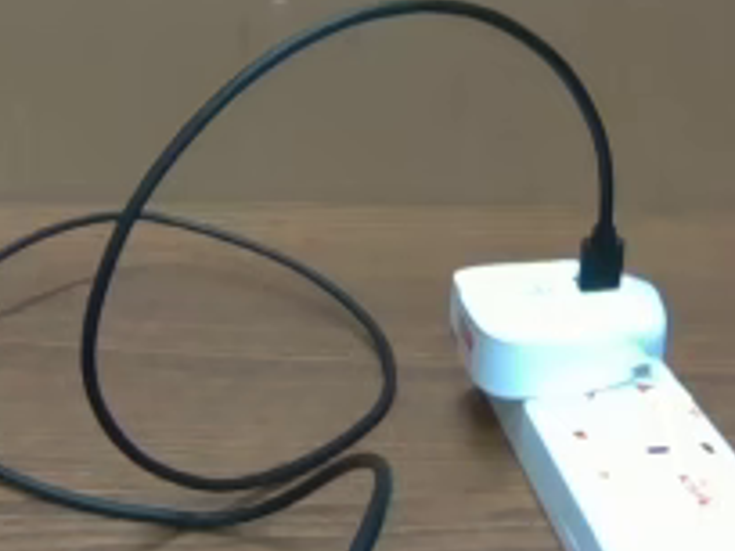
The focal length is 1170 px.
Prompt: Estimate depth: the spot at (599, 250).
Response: ~16.9 inches

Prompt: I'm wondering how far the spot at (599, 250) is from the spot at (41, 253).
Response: ~10.9 inches

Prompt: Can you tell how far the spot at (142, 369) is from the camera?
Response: ~18.7 inches

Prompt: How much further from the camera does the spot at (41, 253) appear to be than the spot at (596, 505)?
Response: ~7.3 inches

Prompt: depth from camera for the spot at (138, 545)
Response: ~14.9 inches

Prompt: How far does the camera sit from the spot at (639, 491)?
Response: ~15.2 inches

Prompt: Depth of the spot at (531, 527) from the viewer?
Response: ~15.9 inches

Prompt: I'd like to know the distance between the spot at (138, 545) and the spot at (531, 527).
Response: ~5.1 inches

